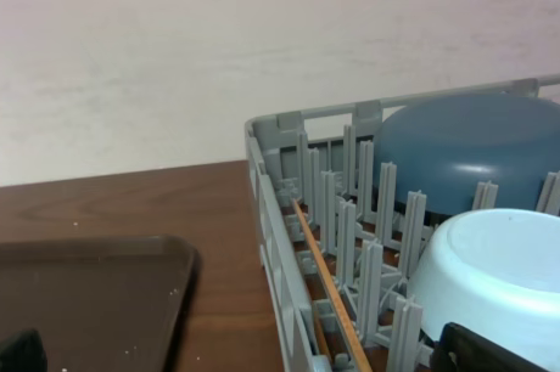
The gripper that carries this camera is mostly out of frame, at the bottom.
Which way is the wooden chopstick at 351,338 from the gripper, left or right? right
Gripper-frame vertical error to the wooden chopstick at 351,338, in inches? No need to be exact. 5 in down
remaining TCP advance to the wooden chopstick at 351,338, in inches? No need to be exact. 5 in
